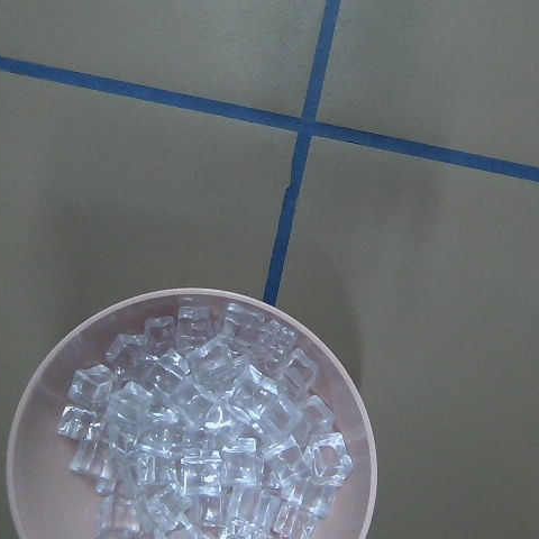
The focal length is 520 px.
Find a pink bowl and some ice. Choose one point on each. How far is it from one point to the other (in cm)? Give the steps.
Pink bowl: at (54, 502), depth ≈ 31.6 cm
Ice: at (91, 386), depth ≈ 32.5 cm
Difference across the image ≈ 7.1 cm
Depth difference = 32.5 − 31.6 = 0.9 cm
Total distance = √(difference across the image² + depth difference²) = √(7.1² + 0.9²) = 7.2 cm
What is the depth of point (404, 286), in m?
0.376
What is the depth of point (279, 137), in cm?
37.6
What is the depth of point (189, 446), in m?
0.319
